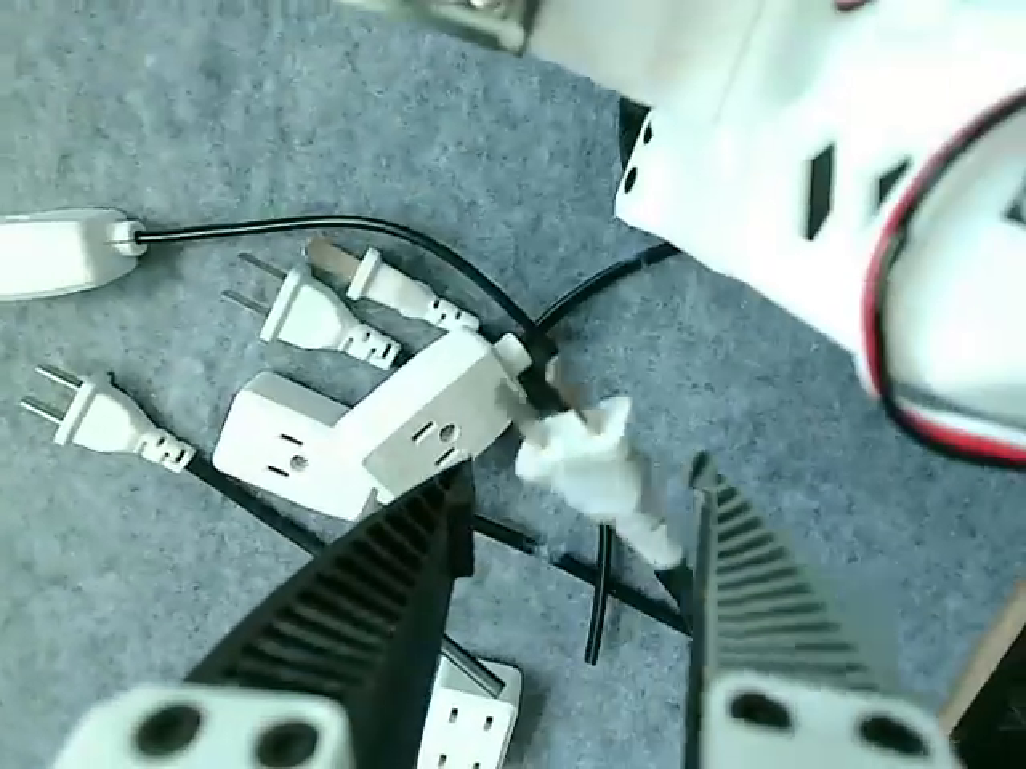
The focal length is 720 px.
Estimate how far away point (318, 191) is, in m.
0.216
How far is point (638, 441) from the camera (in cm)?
22.6
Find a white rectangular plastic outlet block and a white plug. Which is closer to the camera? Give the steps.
White rectangular plastic outlet block: at (273, 444), depth ≈ 22.0 cm
White plug: at (105, 423), depth ≈ 24.4 cm
Compare the depths: 22.0 < 24.4
Closer to the camera: white rectangular plastic outlet block
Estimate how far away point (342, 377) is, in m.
0.231
